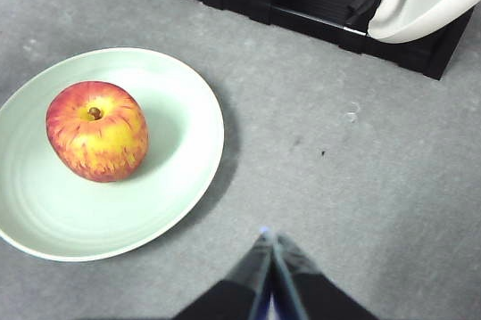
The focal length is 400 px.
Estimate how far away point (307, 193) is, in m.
0.33
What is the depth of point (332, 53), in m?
0.40
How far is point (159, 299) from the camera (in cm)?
29.7
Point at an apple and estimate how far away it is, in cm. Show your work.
Location: (98, 130)
Opposite edges: (64, 163), (131, 96)
Size in pixels = sqrt((131 - 64)**2 + (163 - 96)**2) = 95 px
Real size ~ 6.8 cm
Depth = focal length * real size / size in pixels = 400 * 6.8 / 95 = 28.6 cm
